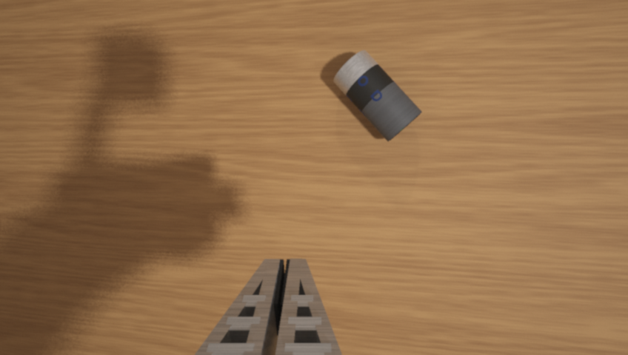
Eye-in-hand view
i need the depth for the battery at x=376, y=95
Report lengths in cm.
=> 20.0
i need the depth for the point at x=427, y=313
Report lengths in cm.
=> 22.8
i need the depth for the point at x=67, y=197
Report lengths in cm.
=> 27.3
i need the depth for the point at x=144, y=307
Report lengths in cm.
=> 26.7
i need the depth for the point at x=101, y=134
Report lengths in cm.
=> 26.4
i need the depth for the point at x=4, y=324
Report lengths in cm.
=> 29.3
Quick one: depth of the point at x=83, y=333? Report lengths in cm.
=> 27.9
